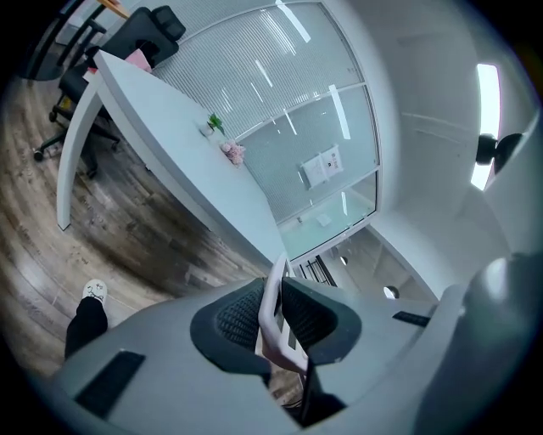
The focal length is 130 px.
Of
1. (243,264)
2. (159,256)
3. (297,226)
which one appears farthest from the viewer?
(297,226)

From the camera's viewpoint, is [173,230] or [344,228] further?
[344,228]

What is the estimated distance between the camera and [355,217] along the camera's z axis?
2.163m

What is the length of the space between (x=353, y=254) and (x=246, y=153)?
19.056 ft

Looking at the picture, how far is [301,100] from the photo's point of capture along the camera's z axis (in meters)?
0.952

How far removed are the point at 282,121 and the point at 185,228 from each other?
1374 mm

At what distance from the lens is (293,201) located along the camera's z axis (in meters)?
1.591

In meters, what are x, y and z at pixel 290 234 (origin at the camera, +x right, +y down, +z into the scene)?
(0.309, 0.295, 2.041)

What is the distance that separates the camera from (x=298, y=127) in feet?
3.635

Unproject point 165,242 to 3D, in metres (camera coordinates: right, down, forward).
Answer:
(-0.818, 0.201, 0.819)

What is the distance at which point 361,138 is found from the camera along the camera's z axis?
125.1 cm

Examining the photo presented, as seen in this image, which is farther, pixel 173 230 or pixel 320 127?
pixel 320 127

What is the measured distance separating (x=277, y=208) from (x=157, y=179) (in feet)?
4.501

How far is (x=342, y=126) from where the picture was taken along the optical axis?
3.757 ft

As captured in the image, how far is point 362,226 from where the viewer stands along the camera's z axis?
2204 millimetres

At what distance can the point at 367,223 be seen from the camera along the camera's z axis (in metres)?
2.197

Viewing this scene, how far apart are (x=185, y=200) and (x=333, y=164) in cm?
156.2

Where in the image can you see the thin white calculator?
(270, 314)
